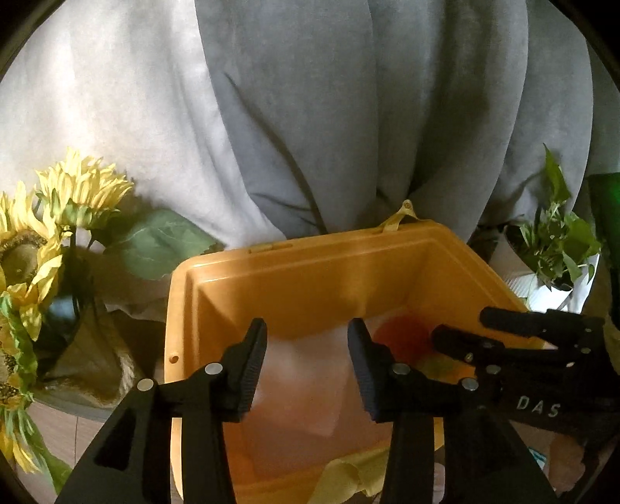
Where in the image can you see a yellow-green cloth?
(349, 477)

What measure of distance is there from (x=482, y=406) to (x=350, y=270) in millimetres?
189

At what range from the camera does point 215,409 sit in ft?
0.194

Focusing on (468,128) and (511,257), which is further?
(511,257)

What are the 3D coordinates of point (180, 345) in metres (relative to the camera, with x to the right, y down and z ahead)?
(-0.079, 0.051, 0.127)

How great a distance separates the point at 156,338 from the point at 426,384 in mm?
331

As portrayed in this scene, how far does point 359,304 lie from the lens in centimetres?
27.5

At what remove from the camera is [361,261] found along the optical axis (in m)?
0.232

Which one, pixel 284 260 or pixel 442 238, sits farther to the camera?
pixel 442 238

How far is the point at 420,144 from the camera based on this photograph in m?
0.232

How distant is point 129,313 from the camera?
28.5 cm

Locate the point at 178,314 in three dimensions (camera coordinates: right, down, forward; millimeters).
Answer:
(-89, 35, 145)

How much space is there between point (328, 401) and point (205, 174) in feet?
0.846

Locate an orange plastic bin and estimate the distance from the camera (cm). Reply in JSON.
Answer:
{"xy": [182, 310], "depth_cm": 14.8}

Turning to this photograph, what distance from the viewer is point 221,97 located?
0.194 meters

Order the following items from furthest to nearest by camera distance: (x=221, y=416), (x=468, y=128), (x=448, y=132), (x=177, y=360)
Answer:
(x=448, y=132) → (x=468, y=128) → (x=177, y=360) → (x=221, y=416)

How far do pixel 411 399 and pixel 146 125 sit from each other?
0.231 metres

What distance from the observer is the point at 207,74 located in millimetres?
173

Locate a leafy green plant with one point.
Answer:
(554, 240)

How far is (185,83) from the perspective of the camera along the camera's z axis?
0.154 metres
